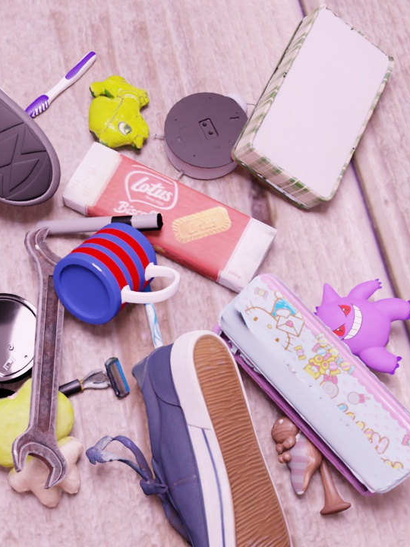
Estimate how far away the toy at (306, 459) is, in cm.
65.8
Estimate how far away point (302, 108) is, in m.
0.73
